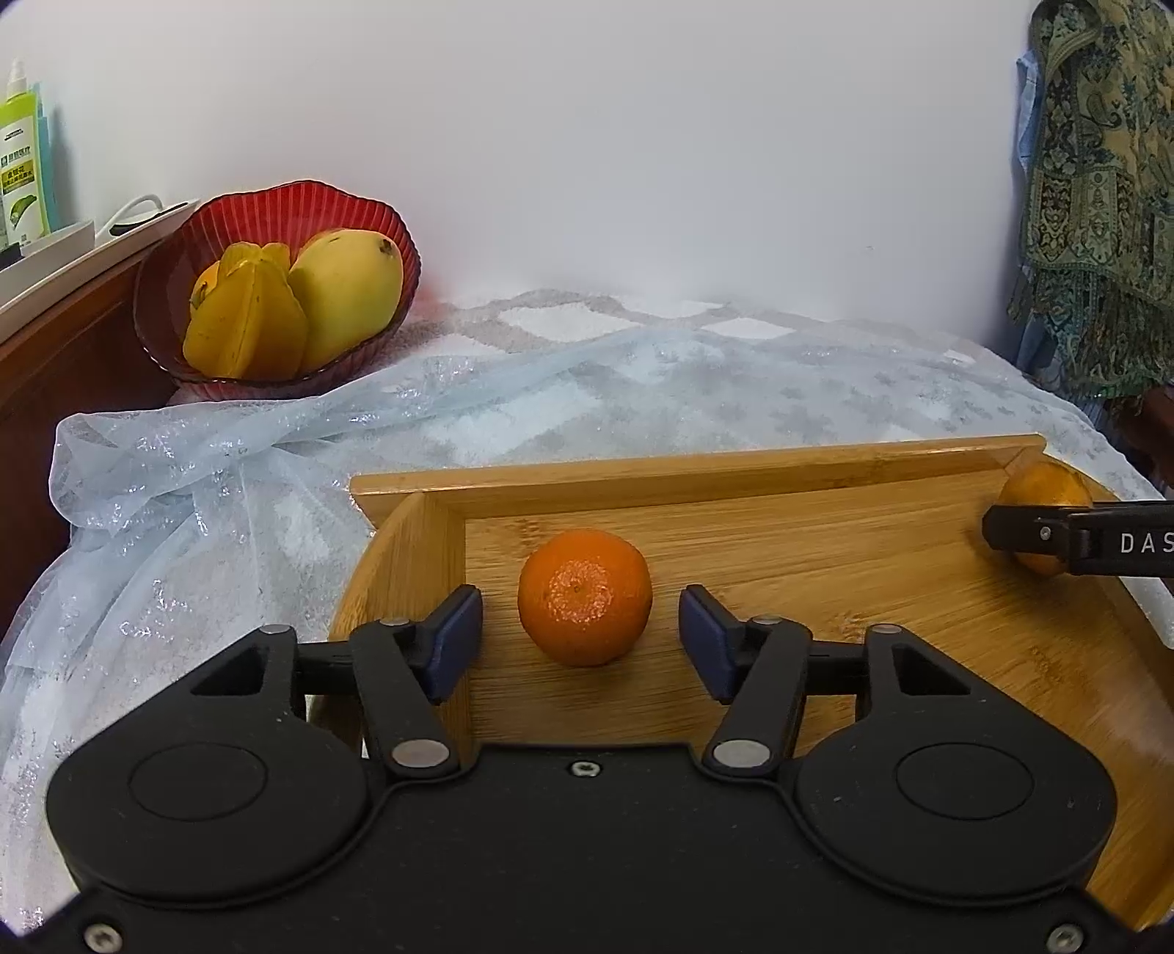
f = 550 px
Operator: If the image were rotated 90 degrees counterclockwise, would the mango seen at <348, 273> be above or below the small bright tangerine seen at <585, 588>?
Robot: below
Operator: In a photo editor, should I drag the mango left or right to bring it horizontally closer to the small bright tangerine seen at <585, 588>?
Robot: right
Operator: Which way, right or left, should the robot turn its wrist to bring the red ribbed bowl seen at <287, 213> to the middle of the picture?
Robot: left
